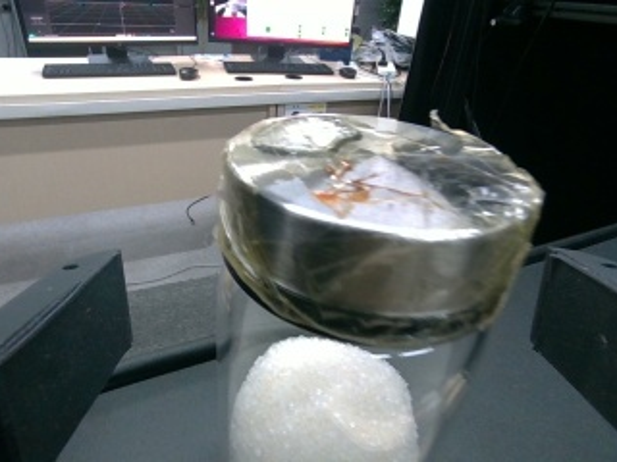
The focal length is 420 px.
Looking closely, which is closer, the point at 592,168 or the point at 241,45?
the point at 592,168

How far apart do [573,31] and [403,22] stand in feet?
3.706

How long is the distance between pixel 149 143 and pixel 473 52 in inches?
40.47

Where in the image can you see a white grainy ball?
(324, 409)

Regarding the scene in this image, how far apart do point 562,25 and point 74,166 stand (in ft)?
4.801

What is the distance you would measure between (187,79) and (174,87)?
0.347 feet

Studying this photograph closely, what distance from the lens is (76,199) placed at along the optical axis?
1369 mm

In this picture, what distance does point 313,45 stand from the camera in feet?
6.085

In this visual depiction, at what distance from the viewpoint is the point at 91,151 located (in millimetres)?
1304

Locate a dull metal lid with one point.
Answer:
[373, 218]

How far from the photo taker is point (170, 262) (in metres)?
1.749

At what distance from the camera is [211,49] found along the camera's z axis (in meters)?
1.724

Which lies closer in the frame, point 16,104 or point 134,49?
point 16,104

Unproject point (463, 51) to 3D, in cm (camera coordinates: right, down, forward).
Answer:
(42.7, -49.7, 116.5)

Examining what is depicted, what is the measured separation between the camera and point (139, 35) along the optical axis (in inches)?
60.84

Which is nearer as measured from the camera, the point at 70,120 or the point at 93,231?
the point at 70,120

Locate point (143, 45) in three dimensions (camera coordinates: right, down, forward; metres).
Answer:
(-0.632, -0.713, 1.579)

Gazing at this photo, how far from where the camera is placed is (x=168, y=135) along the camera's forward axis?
138.5cm

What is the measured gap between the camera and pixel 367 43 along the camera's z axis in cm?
193.5
